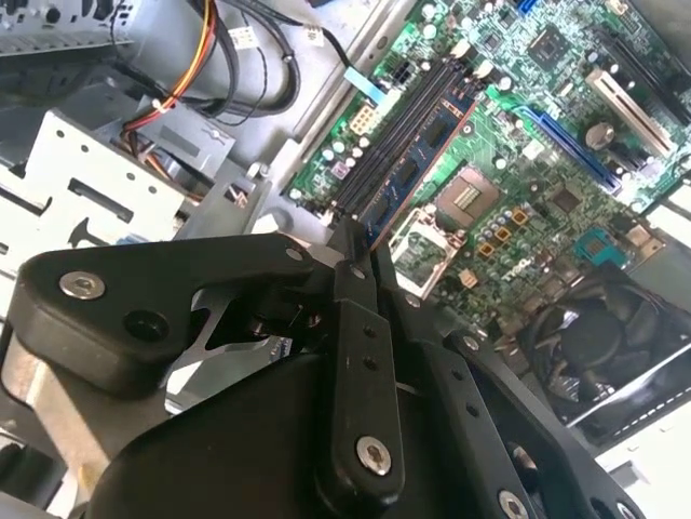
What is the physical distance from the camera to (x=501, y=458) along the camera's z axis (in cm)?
7.2

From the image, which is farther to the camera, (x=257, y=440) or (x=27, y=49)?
(x=27, y=49)

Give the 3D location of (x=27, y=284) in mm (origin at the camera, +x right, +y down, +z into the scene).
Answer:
(-48, 4, 64)

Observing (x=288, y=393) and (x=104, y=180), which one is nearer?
(x=288, y=393)

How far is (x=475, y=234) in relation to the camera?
0.356 metres

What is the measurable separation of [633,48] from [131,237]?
0.333 metres

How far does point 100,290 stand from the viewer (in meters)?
0.070

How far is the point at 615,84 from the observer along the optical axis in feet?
0.931

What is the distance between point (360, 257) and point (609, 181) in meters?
0.282

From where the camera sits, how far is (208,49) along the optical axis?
252mm

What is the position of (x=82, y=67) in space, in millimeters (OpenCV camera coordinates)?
(-144, -105, 232)

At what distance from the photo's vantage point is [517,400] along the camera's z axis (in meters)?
0.099

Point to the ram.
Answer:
[420, 161]

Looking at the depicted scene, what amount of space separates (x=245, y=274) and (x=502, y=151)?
282 millimetres

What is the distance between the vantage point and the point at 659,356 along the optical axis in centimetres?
24.3

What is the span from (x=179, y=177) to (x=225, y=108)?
2.73 inches

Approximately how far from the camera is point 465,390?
8.6cm

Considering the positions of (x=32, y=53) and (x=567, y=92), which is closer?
(x=32, y=53)
